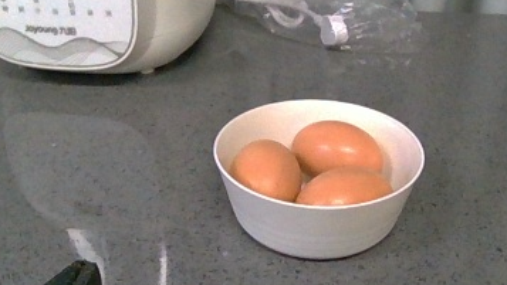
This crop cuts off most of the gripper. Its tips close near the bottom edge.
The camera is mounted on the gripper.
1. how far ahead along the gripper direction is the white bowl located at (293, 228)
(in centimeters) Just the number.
15.6
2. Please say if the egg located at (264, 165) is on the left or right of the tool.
left
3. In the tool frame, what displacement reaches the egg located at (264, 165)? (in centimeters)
left: 1.4, down: 9.5, forward: 19.3
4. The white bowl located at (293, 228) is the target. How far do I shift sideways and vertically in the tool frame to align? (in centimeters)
right: 0.1, down: 11.1
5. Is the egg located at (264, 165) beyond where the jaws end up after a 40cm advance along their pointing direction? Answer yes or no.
No.
